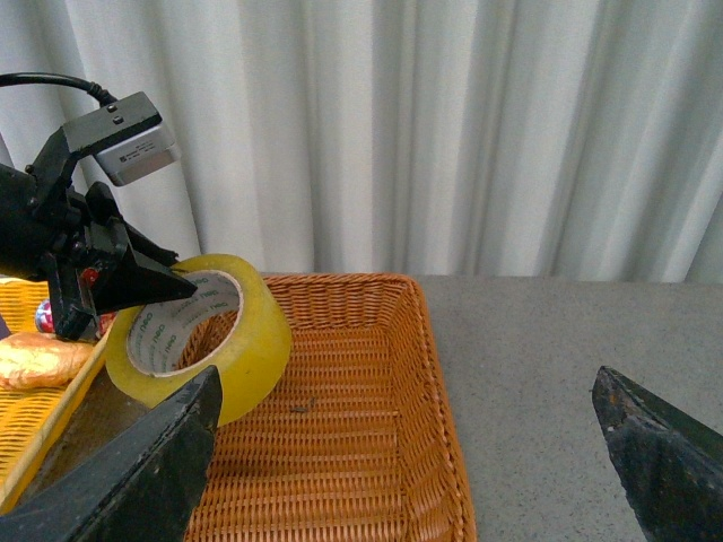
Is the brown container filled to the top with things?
No, the brown container looks mostly empty inside.
Depth estimate for the surface at (182, 71), please. (Unit: m)
0.560 m
what depth is the surface at (572, 456) at
(Unit: m)
0.411 m
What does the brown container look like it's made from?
It looks like it's made of a woven, wicker-like material.
What is the distance between the camera and the surface at (407, 128)? (Unit: m)
0.619 m
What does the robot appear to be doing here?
It seems to be moving a roll of yellow tape over or into a brown bin.
the depth at the tape located at (243, 344)? (Unit: m)
0.271 m
